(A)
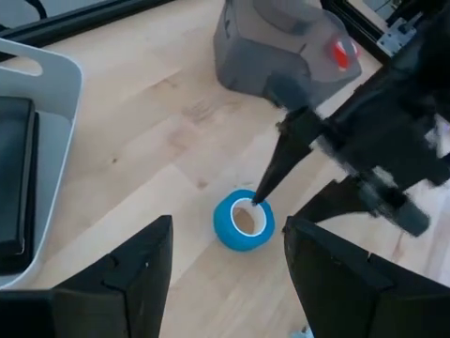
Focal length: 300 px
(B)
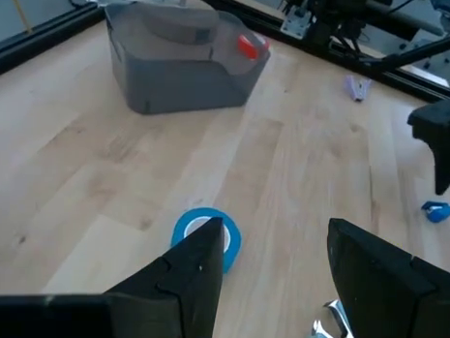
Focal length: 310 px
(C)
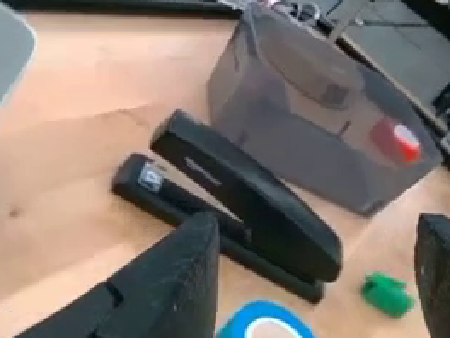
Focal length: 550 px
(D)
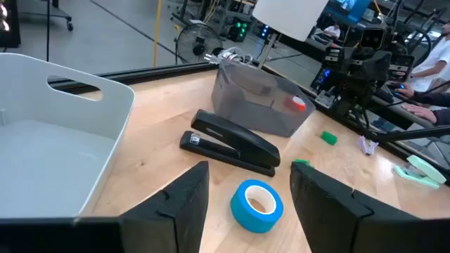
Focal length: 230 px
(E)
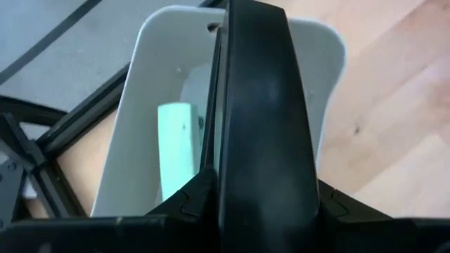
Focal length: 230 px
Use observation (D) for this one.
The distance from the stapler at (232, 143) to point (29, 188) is 23.1 cm.
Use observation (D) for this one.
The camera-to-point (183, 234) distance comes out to 6.7 cm.
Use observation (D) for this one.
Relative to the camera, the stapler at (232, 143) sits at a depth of 33.2 cm.
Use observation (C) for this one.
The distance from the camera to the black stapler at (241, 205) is 33.8 cm.
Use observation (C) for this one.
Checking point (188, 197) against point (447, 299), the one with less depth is point (447, 299).
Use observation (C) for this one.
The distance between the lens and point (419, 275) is 10.2 cm.
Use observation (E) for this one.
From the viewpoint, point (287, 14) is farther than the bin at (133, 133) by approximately 5.8 cm.
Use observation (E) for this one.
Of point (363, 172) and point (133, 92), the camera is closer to point (133, 92).
